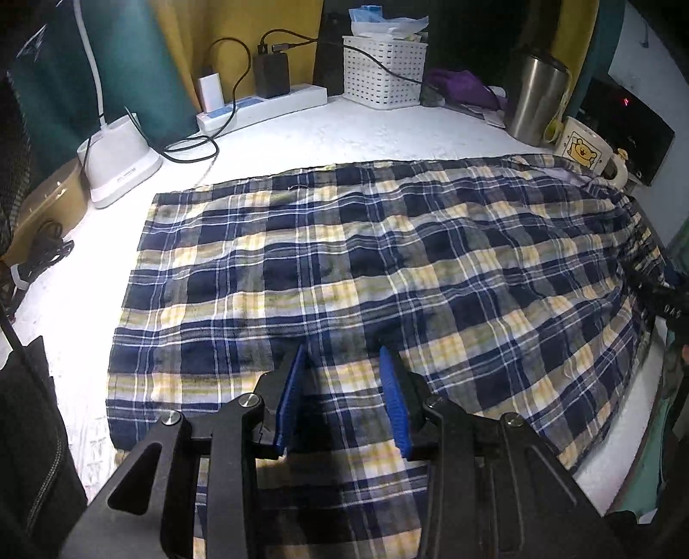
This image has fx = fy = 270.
Along the optical axis, the white tablecloth at pixel (301, 129) lies beyond pixel (371, 183) by 9.3 cm.
The distance from the camera to pixel (448, 234) is 15.7 cm.
The depth of pixel (394, 383) is 9.0 cm.
From the look of it, pixel (155, 348) is 11.3 cm from the camera.
From the look of it, pixel (187, 182) is 21.7 cm from the camera.
The distance from the camera to pixel (248, 109) is 27.7 cm.
From where the picture was taken, pixel (516, 333) is about 11.8 cm away.
